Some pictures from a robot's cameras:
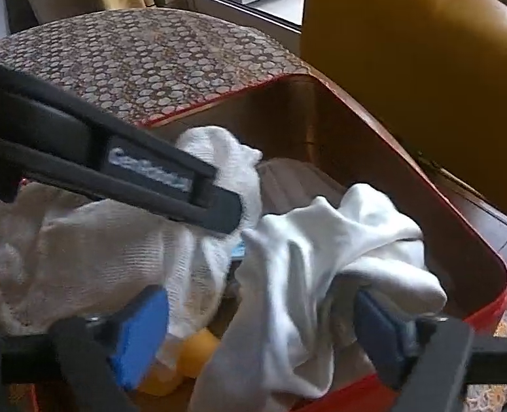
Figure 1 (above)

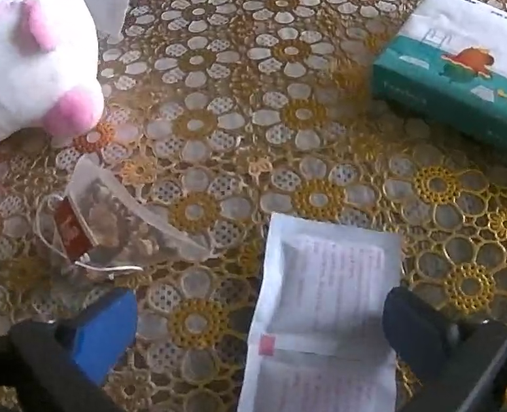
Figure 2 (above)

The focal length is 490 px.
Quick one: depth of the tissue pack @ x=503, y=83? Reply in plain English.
The tissue pack @ x=503, y=83 lies at roughly 7.2 inches from the camera.
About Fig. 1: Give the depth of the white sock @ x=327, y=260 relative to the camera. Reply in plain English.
The image puts the white sock @ x=327, y=260 at a depth of 6.2 inches.
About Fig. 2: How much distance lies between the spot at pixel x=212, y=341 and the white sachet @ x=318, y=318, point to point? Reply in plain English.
The vector from the spot at pixel x=212, y=341 to the white sachet @ x=318, y=318 has a length of 1.4 inches.
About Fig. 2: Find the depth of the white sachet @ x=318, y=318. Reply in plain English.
The distance from the camera to the white sachet @ x=318, y=318 is 6.3 inches.
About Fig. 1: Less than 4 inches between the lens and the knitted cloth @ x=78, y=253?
no
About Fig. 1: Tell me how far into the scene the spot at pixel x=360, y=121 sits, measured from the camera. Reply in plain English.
The range from the camera to the spot at pixel x=360, y=121 is 9.3 inches.
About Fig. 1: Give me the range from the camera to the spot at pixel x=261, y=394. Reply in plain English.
The spot at pixel x=261, y=394 is at a depth of 5.5 inches.
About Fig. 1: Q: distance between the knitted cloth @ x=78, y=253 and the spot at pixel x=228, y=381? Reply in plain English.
A straight line from the knitted cloth @ x=78, y=253 to the spot at pixel x=228, y=381 would be 2.8 inches long.
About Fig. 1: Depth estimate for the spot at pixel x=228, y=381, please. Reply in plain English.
The camera is separated from the spot at pixel x=228, y=381 by 5.9 inches.
